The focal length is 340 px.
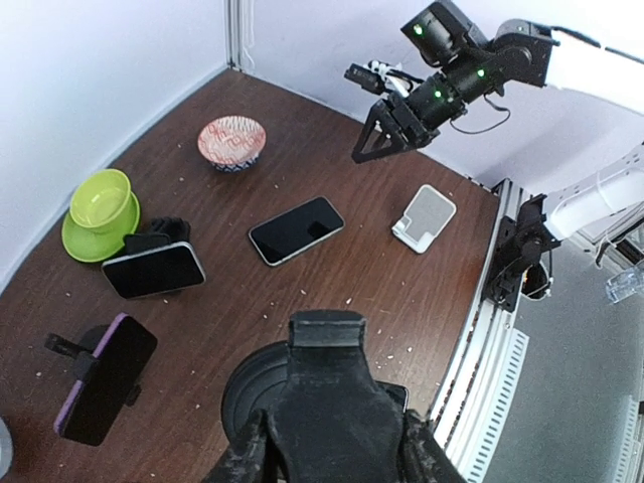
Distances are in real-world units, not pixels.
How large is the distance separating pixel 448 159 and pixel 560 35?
475 millimetres

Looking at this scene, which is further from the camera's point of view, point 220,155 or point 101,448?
point 220,155

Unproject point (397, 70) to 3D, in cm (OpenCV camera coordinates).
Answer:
(8.6, -23.3, 38.7)

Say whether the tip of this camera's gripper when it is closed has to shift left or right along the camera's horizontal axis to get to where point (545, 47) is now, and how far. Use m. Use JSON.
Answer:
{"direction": "right", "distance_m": 0.215}

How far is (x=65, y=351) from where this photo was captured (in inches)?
10.85

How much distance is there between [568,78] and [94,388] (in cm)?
57.1

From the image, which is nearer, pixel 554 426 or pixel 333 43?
pixel 554 426

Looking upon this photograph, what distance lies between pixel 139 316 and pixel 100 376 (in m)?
0.19

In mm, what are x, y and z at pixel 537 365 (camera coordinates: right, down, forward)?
(358, 197, 489)

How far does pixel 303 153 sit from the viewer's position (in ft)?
2.03

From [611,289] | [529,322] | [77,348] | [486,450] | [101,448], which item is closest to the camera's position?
[77,348]

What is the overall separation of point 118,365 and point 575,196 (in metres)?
0.60

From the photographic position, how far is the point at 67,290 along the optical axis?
43.0cm

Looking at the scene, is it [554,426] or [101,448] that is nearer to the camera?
[101,448]

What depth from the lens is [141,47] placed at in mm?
489

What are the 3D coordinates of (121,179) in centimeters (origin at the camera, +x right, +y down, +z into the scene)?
(-34.9, -12.0, 48.2)

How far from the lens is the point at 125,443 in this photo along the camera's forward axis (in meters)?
0.35

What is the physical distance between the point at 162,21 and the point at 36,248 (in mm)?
483

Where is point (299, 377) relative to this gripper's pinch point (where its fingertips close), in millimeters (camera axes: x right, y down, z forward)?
(-10, -16, 0)

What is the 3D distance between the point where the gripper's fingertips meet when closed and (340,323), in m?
0.03

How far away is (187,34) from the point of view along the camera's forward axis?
57.4 centimetres

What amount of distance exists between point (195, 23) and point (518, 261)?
0.79m

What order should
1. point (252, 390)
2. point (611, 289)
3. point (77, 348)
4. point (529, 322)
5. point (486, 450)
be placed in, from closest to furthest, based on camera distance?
point (252, 390) → point (77, 348) → point (486, 450) → point (529, 322) → point (611, 289)

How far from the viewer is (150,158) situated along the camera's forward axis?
1.855ft

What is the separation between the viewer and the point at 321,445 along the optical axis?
74mm

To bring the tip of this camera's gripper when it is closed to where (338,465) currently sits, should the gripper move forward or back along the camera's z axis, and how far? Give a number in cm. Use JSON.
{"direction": "back", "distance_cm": 2.4}

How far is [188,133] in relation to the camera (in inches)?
23.85
